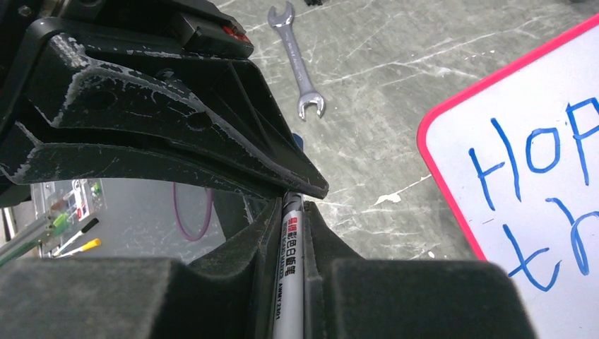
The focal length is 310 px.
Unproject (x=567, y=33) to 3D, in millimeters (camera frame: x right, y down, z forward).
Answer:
(172, -88, 199)

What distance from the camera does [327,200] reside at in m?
0.429

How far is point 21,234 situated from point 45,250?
6.0cm

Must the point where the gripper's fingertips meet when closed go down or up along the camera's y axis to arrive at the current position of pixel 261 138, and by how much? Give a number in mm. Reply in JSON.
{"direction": "up", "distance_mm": 33}

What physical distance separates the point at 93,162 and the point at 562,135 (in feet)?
0.918

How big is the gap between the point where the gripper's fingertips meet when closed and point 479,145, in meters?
0.156

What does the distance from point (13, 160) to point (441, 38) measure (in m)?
0.451

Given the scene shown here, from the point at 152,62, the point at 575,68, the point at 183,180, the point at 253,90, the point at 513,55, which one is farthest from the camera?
the point at 513,55

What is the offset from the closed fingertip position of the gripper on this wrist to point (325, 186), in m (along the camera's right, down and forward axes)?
(0.017, -0.009, 0.020)

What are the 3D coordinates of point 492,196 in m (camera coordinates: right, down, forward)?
(0.143, 0.022, 0.233)

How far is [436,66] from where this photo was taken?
15.91 inches

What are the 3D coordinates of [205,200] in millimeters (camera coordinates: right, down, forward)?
(-164, 53, 504)

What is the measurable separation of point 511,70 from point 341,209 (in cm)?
26.1

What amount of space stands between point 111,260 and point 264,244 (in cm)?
5.7

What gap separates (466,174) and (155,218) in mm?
504

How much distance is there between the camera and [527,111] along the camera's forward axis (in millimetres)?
214

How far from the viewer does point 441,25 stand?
0.411 meters

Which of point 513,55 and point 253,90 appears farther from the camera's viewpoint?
point 513,55

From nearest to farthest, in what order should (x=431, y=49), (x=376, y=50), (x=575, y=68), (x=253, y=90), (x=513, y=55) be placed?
(x=253, y=90), (x=575, y=68), (x=513, y=55), (x=431, y=49), (x=376, y=50)

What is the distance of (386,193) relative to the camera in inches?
15.71

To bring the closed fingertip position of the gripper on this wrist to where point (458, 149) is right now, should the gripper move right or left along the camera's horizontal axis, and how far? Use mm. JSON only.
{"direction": "right", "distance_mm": 118}

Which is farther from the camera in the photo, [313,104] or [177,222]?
[177,222]

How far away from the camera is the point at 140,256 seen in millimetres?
541

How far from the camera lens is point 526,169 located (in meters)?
0.225

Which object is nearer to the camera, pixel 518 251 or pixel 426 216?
pixel 518 251

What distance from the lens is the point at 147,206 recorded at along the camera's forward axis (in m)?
0.555

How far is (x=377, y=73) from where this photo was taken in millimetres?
434
